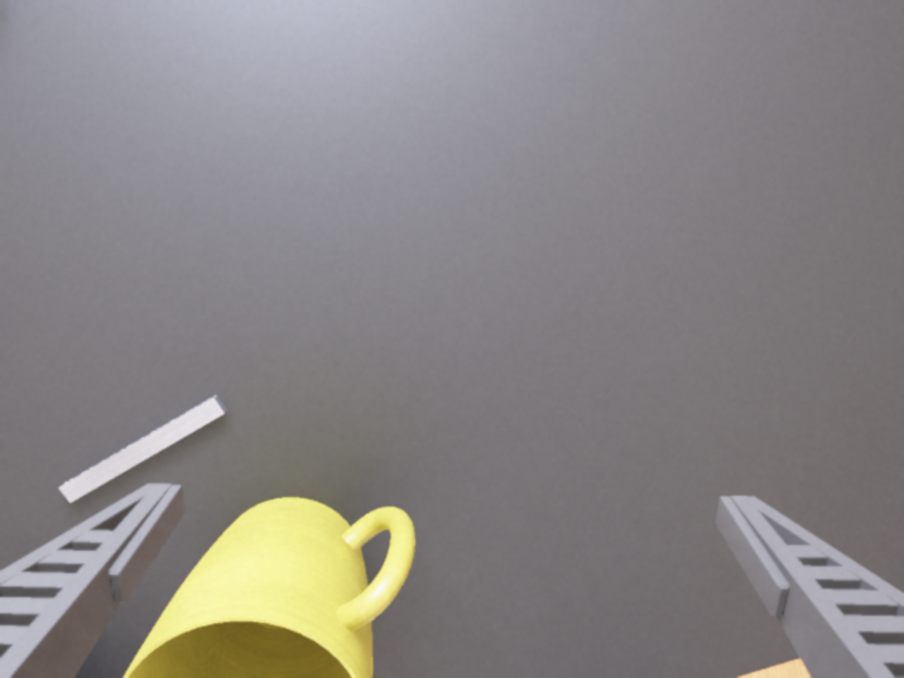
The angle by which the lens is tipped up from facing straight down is 11°.
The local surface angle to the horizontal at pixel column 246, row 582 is 89°.
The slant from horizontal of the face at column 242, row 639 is 82°.
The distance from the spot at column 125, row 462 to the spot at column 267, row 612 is 14 centimeters.
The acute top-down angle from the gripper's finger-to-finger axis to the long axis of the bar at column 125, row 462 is 31°.
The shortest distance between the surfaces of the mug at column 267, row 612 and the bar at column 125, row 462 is 5 centimeters.
